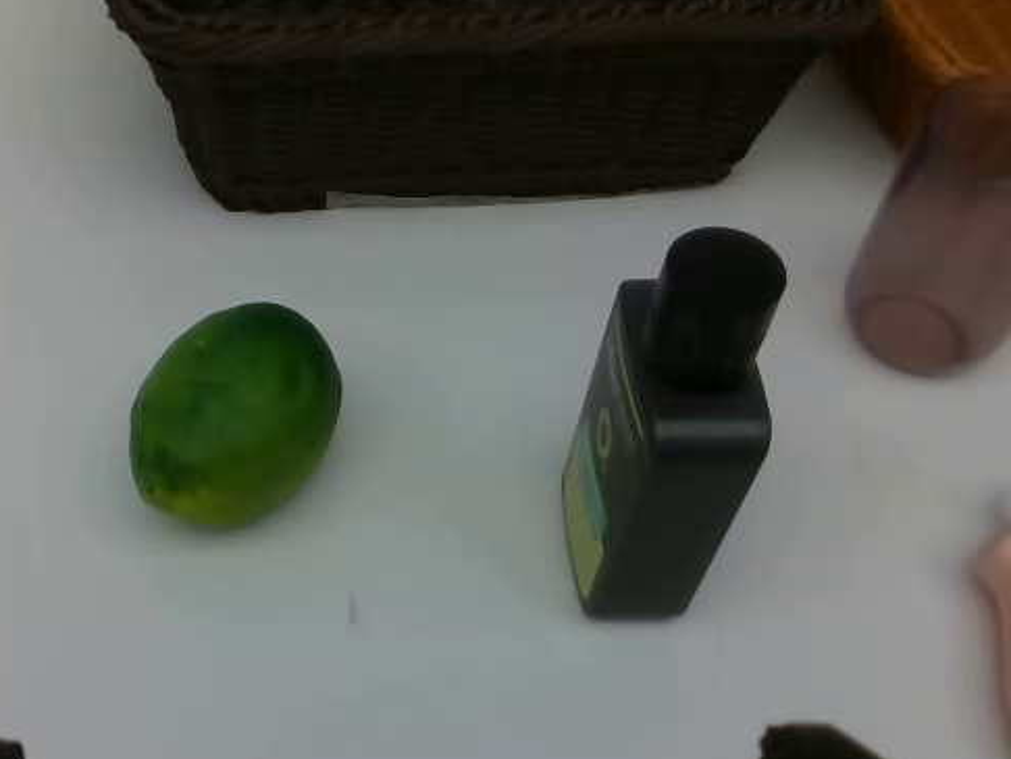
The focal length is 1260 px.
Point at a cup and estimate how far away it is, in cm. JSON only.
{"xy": [935, 260], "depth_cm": 45.9}
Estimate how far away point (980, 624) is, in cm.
44.3
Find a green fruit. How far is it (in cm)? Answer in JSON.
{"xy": [238, 414], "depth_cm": 39.2}
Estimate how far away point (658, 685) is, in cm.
41.8
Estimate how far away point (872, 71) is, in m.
0.582
